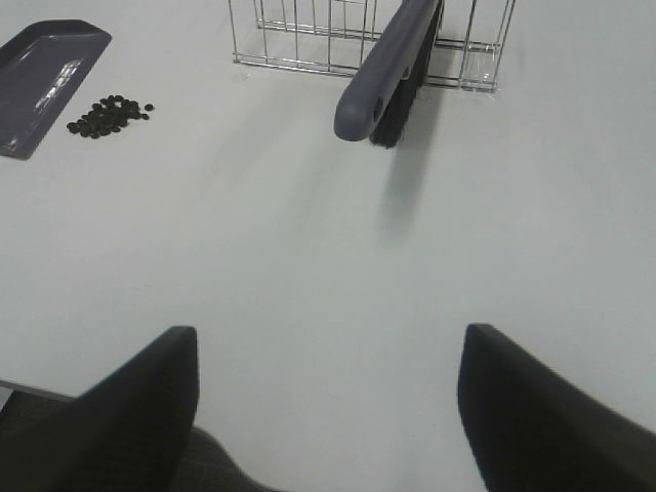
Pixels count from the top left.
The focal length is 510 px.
Seen from the camera, which is farther off, pixel (547, 426) or pixel (22, 72)?

It would be pixel (22, 72).

Can you estimate how far pixel (345, 71) is from pixel (473, 84)? Use cm.

Roughly 14.2 cm in a straight line.

Is pixel (451, 352) nearer the camera than pixel (167, 414), or is it the reverse?

It looks like pixel (167, 414) is nearer.

Depth estimate for pixel (345, 71), please. Use cm.

The depth is 58.8 cm.

I want to know how far pixel (473, 84) is from the camera. Use cm.

Roughly 56.6 cm from the viewpoint.

Tell me how far into the scene pixel (461, 19) sits, measured from the camera. Use cm.

About 64.7 cm.

Work out how far pixel (451, 352) is from pixel (547, 426). Use cm.

Approximately 29.7 cm.

